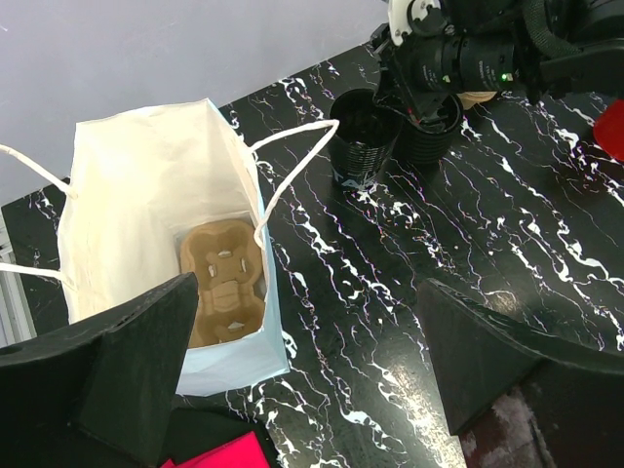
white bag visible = yep
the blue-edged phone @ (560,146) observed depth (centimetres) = not in view
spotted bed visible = nope
